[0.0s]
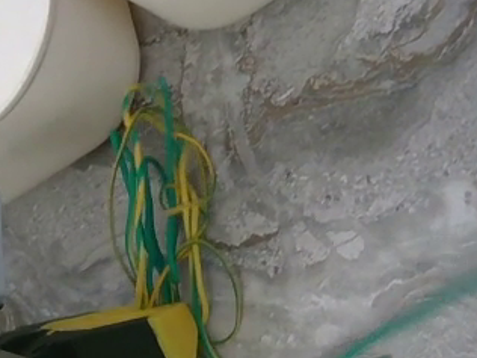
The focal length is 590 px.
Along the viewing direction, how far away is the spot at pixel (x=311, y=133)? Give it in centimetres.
That's 26.4 cm.
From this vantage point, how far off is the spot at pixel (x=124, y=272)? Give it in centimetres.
I'd say 30.1 cm.
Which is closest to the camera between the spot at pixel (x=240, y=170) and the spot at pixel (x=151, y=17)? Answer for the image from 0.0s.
Looks like the spot at pixel (x=240, y=170).
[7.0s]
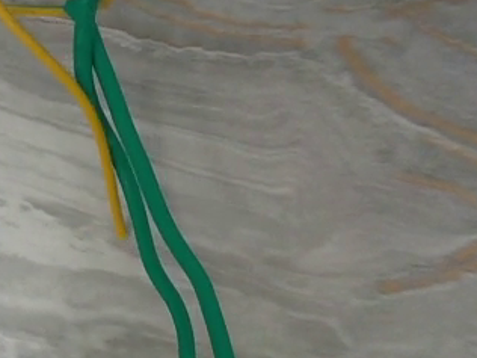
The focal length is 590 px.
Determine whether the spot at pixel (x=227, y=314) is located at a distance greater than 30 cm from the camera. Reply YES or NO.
NO
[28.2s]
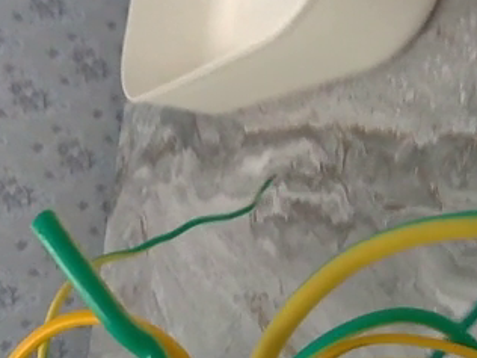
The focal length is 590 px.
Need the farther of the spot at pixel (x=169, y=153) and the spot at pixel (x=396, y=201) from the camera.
The spot at pixel (x=169, y=153) is more distant.
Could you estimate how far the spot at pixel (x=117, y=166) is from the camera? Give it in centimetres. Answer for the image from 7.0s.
Looks like 11.4 cm.
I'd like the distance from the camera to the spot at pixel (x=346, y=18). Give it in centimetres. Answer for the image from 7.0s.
About 12.1 cm from the camera.
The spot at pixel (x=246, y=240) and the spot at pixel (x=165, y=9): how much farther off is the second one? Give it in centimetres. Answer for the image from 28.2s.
7.0 cm, approximately.
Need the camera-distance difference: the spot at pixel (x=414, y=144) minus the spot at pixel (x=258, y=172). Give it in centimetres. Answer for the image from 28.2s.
Something like -11.6 cm.
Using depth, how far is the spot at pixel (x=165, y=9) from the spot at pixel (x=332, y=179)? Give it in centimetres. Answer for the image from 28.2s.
Close to 21.9 cm.
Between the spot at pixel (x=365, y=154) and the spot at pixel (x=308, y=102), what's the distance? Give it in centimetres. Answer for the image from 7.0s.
Somewhere around 1.5 cm.
